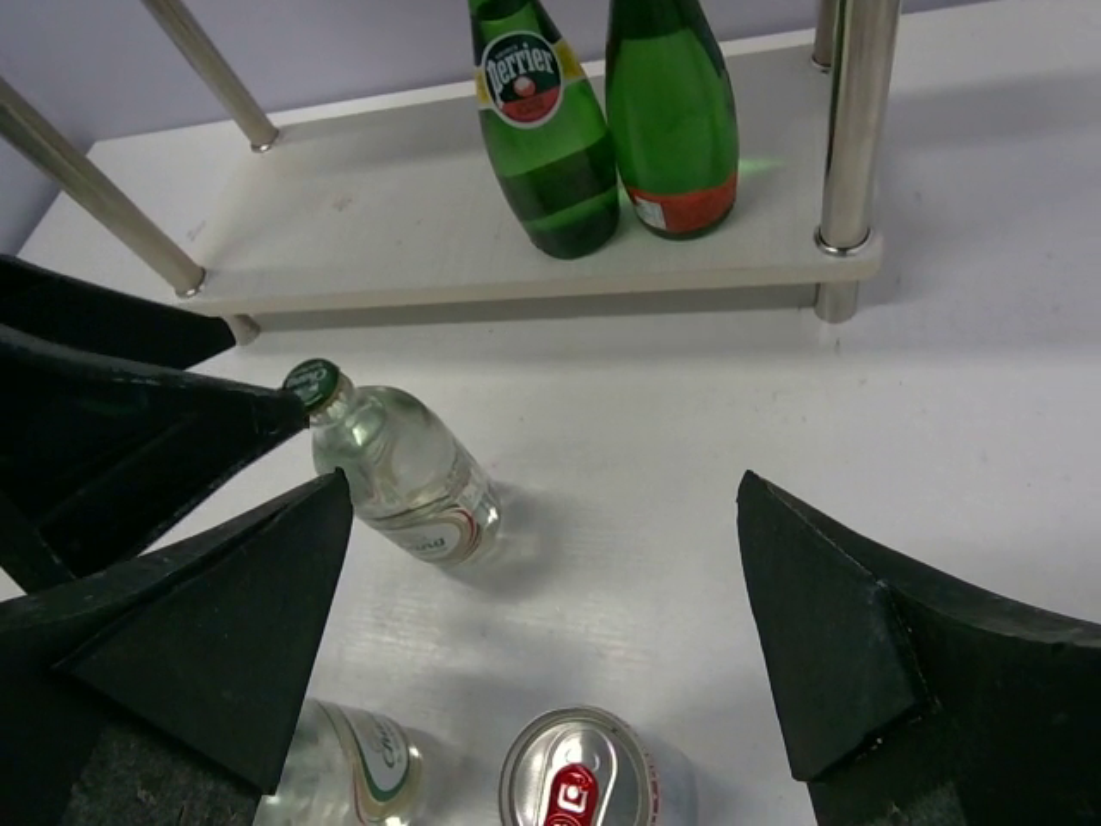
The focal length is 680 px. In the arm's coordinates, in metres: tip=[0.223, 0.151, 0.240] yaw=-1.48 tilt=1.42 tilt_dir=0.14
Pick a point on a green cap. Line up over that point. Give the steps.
Green cap: at (315, 379)
Where the gripper would land: (690, 671)
Error right in the image ≈ -0.125 m
Error up in the image ≈ 0.094 m
Image right, in the arm's axes = (cos(yaw), sin(yaw)) = (cos(-1.48), sin(-1.48)) = (0.091, -0.996)
Image up, in the arm's axes = (-sin(yaw), cos(yaw)) = (0.996, 0.091)
Move = error right × image right + error up × image up = -0.125 × (0.091, -0.996) + 0.094 × (0.996, 0.091) = (0.082, 0.133) m
New position = tip + move = (0.223, 0.151) + (0.082, 0.133) = (0.305, 0.284) m
Distance to move = √(0.082² + 0.133²) = 0.156 m
Lined up before the move (within 0.02 m)? 0.156 ≥ 0.02, so no
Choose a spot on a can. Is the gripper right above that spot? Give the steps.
Can: at (578, 766)
Where the gripper would land: (690, 671)
Error right in the image ≈ -0.022 m
Error up in the image ≈ -0.049 m
Image right, in the arm's axes = (cos(yaw), sin(yaw)) = (cos(-1.48), sin(-1.48)) = (0.091, -0.996)
Image up, in the arm's axes = (-sin(yaw), cos(yaw)) = (0.996, 0.091)
Move = error right × image right + error up × image up = -0.022 × (0.091, -0.996) + (-0.049) × (0.996, 0.091) = (-0.051, 0.017) m
New position = tip + move = (0.223, 0.151) + (-0.051, 0.017) = (0.172, 0.168) m
Distance to move = √((-0.051)² + 0.017²) = 0.054 m
Lined up (within 0.02 m)? 0.054 ≥ 0.02, so no
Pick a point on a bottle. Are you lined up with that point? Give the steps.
Bottle: at (544, 128)
Where the gripper would land: (690, 671)
Error right in the image ≈ -0.031 m
Error up in the image ≈ 0.234 m
Image right, in the arm's axes = (cos(yaw), sin(yaw)) = (cos(-1.48), sin(-1.48)) = (0.091, -0.996)
Image up, in the arm's axes = (-sin(yaw), cos(yaw)) = (0.996, 0.091)
Move = error right × image right + error up × image up = -0.031 × (0.091, -0.996) + 0.234 × (0.996, 0.091) = (0.230, 0.052) m
New position = tip + move = (0.223, 0.151) + (0.230, 0.052) = (0.453, 0.203) m
Distance to move = √(0.230² + 0.052²) = 0.236 m
Lined up (within 0.02 m)? 0.236 ≥ 0.02, so no
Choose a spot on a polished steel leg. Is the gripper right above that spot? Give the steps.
Polished steel leg: at (24, 128)
Where the gripper would land: (690, 671)
Error right in the image ≈ -0.331 m
Error up in the image ≈ 0.276 m
Image right, in the arm's axes = (cos(yaw), sin(yaw)) = (cos(-1.48), sin(-1.48)) = (0.091, -0.996)
Image up, in the arm's axes = (-sin(yaw), cos(yaw)) = (0.996, 0.091)
Move = error right × image right + error up × image up = -0.331 × (0.091, -0.996) + 0.276 × (0.996, 0.091) = (0.245, 0.355) m
New position = tip + move = (0.223, 0.151) + (0.245, 0.355) = (0.468, 0.506) m
Distance to move = √(0.245² + 0.355²) = 0.431 m
Lined up (within 0.02 m)? 0.431 ≥ 0.02, so no
